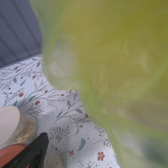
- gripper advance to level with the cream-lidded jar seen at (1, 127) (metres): 0.07
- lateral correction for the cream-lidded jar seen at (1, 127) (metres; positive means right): -0.19
